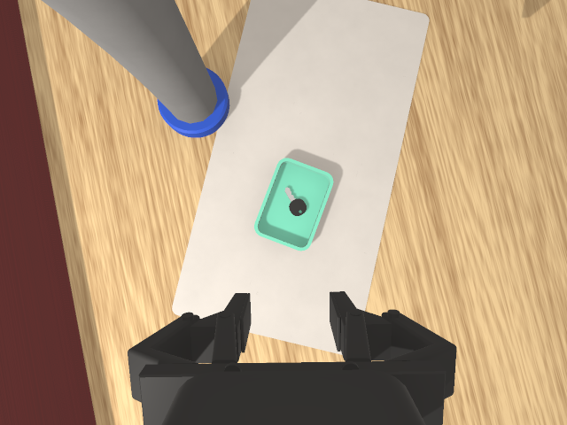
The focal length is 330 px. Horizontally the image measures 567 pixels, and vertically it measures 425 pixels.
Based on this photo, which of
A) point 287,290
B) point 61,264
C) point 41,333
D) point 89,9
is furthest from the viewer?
point 61,264

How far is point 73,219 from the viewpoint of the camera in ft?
1.42

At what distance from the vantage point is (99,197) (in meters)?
0.43

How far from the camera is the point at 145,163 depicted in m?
0.44

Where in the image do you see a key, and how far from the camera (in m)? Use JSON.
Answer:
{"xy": [295, 204], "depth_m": 0.428}

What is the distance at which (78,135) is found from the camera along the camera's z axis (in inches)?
17.23

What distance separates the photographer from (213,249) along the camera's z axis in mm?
430

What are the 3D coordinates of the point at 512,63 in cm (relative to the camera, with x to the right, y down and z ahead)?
(31.2, -20.4, 45.1)

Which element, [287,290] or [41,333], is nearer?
[287,290]

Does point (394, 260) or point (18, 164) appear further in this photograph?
point (18, 164)

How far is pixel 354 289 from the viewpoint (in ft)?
1.41

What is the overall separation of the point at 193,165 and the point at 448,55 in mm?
376

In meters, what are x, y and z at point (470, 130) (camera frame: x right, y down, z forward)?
(0.252, -0.110, 0.445)

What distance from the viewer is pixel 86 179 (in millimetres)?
434

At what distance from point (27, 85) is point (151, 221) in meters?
0.59

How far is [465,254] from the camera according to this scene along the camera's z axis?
1.427 ft

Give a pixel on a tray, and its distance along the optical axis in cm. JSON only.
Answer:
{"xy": [277, 204], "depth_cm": 43.1}

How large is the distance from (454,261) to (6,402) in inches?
28.12

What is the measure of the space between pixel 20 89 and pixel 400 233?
0.84 meters
